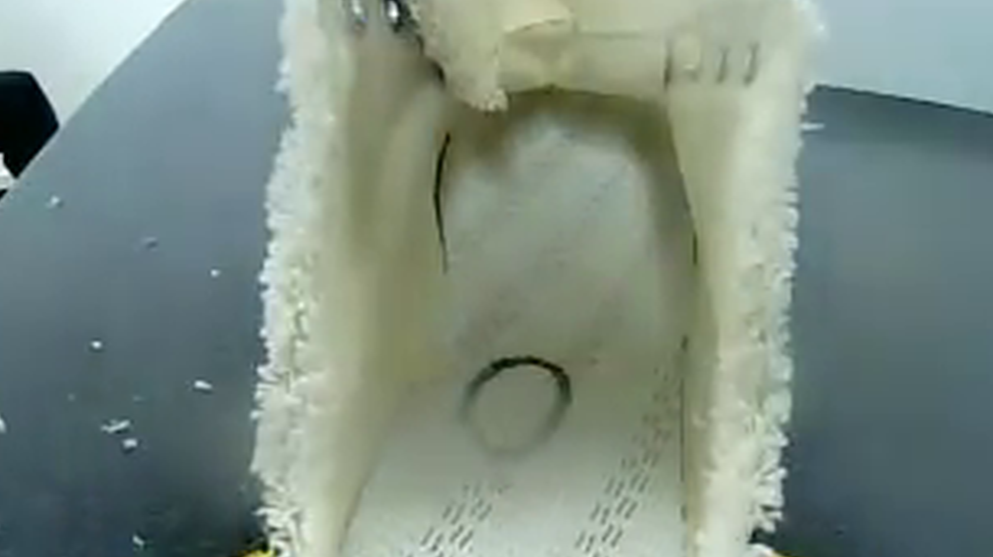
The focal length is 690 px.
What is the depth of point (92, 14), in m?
1.257
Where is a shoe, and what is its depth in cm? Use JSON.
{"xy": [529, 379], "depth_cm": 15.6}
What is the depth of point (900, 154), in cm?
31.5
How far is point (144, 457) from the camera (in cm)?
14.0
